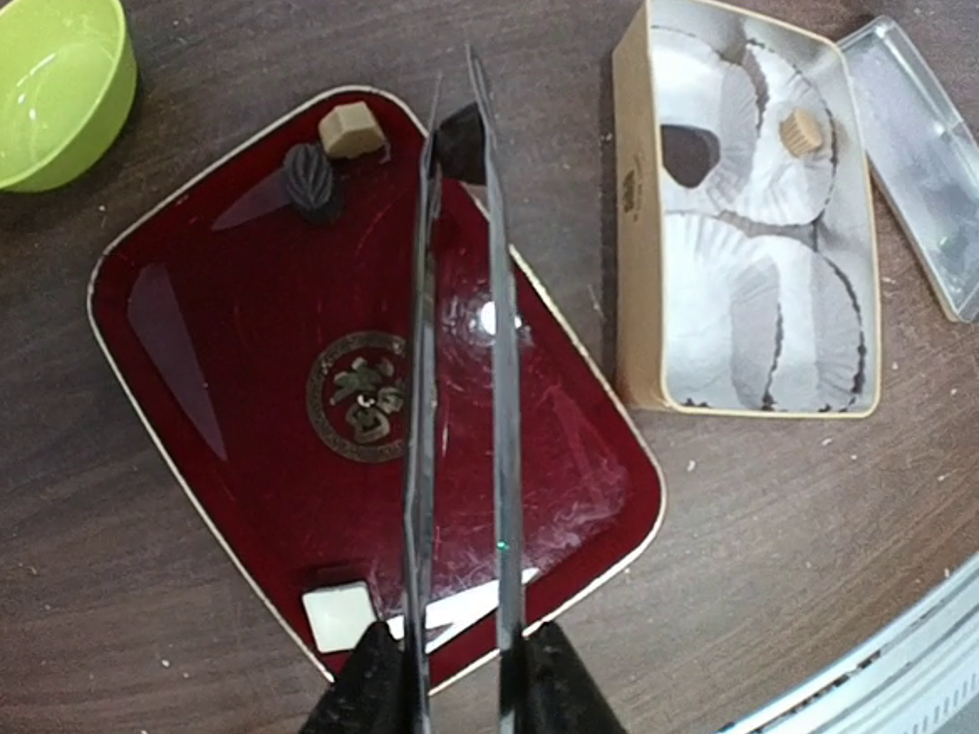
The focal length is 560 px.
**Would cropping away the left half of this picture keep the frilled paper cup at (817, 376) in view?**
yes

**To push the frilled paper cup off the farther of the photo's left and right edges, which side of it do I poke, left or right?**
right

